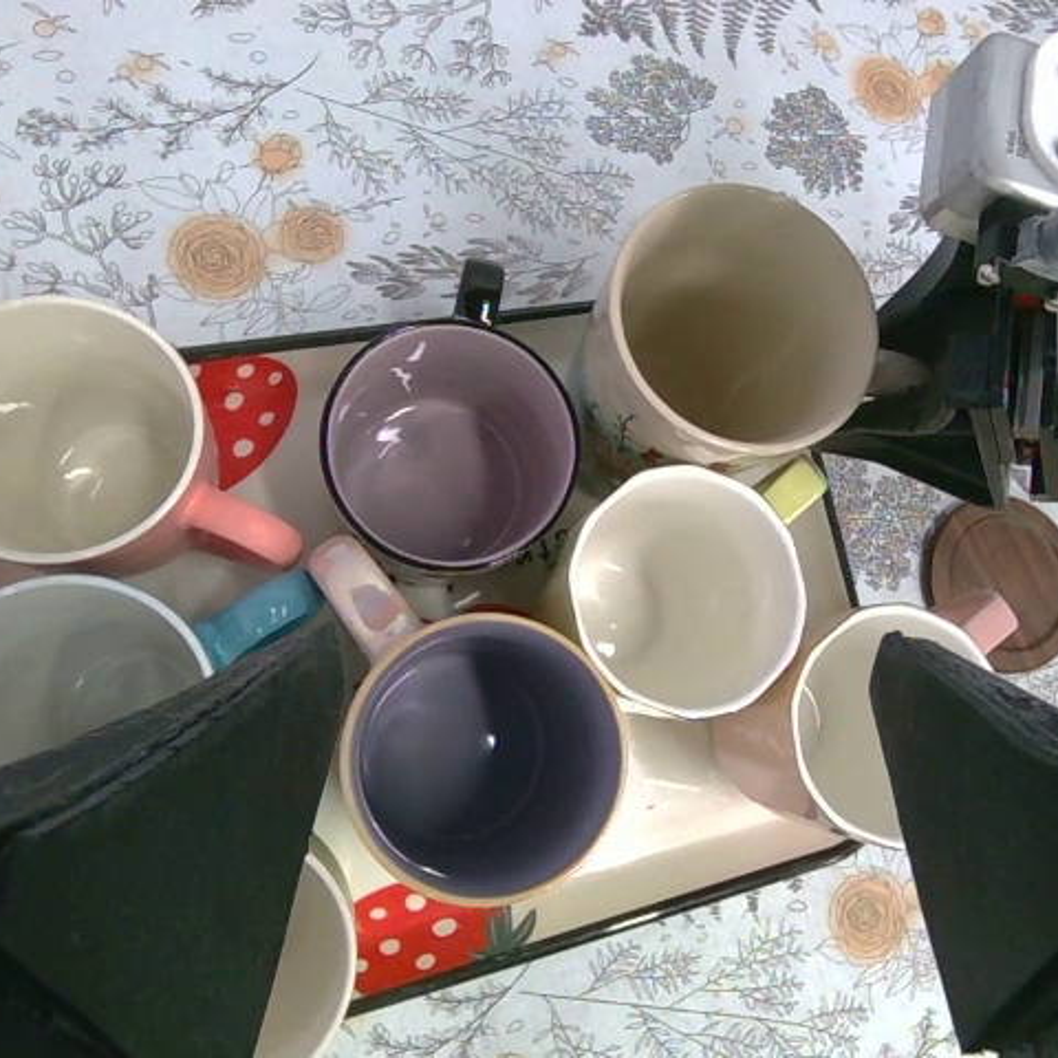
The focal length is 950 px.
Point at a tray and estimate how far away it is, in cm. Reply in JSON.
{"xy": [697, 847], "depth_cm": 41.2}
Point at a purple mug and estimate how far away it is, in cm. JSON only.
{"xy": [483, 743], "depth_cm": 31.8}
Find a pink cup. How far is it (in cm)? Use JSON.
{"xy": [49, 419], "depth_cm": 34.5}
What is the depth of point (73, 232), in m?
0.390
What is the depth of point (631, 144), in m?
0.467
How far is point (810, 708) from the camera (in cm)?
37.0
